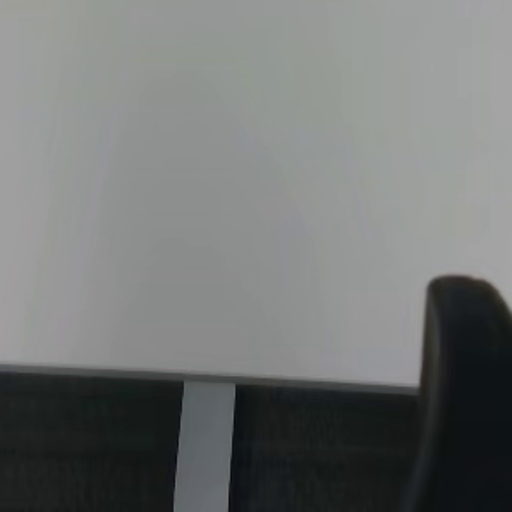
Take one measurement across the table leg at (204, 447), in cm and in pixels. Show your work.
Actual span ≈ 6.3 cm
Edges: (178, 446), (230, 449)
Apparent span = sqrt((230 - 178)^2 + (449 - 446)^2) = 52 px
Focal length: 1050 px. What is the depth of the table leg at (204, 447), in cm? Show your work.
Distance from the camera = focal length * actual span / apparent span = 1050 * 6.3 / 52 = 127.2 cm
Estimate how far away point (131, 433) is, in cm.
131.9
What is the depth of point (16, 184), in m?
0.52
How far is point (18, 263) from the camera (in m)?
0.50
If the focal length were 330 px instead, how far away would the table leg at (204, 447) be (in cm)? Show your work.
Distance from the camera = focal length * actual span / apparent span = 330 * 6.3 / 52 = 40.0 cm
